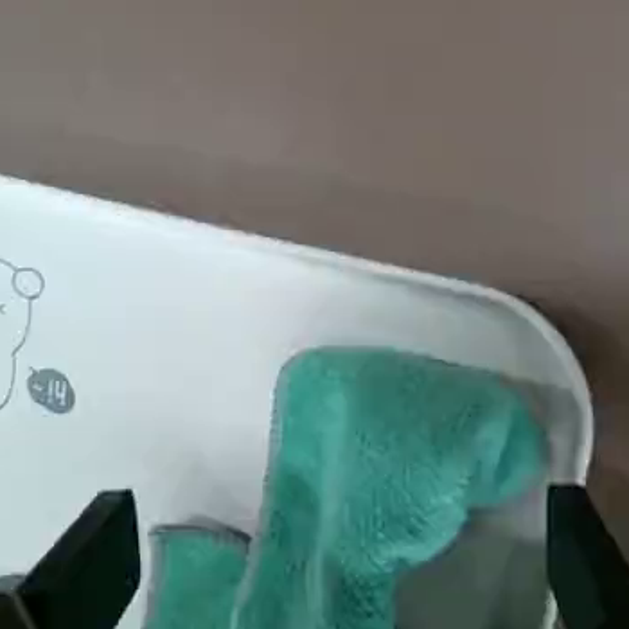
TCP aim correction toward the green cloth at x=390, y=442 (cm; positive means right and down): (0.9, -0.6)
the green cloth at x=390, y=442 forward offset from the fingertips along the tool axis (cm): 1.2
